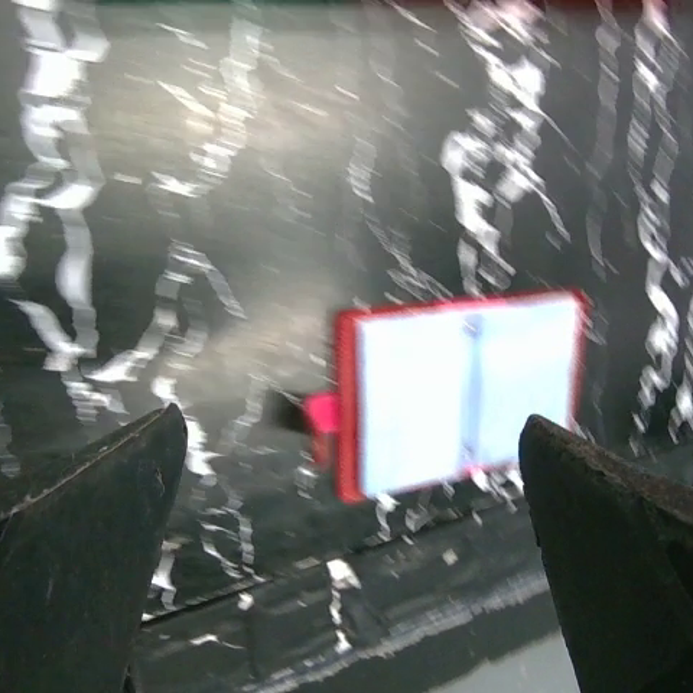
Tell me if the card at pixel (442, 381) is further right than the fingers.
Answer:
yes
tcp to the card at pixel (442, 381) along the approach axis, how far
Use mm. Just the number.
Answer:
104
